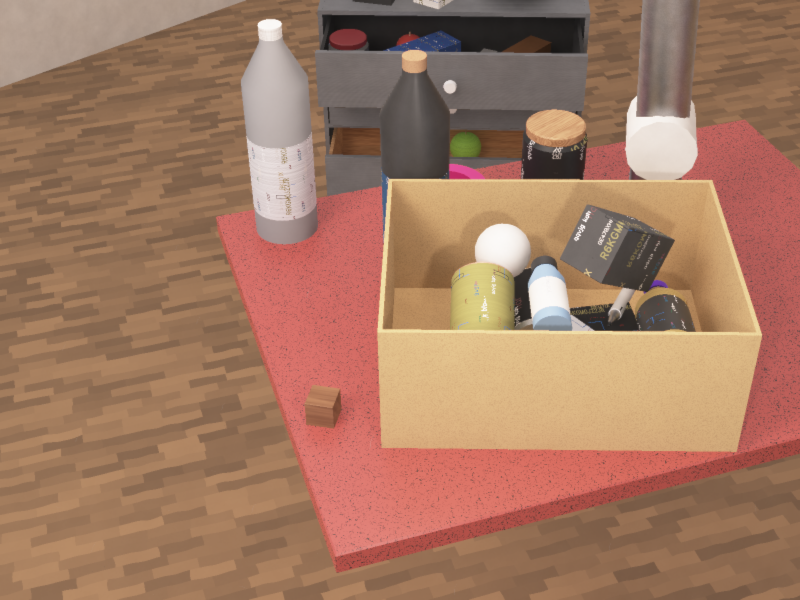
the ball at column 504, row 248 z-depth: 1.40 m
the marker at column 620, row 305 z-depth: 1.42 m
the bottle at column 279, row 140 z-depth: 1.59 m
the spot at pixel column 537, row 150 z-depth: 1.65 m
the spot at pixel column 437, row 299 z-depth: 1.58 m
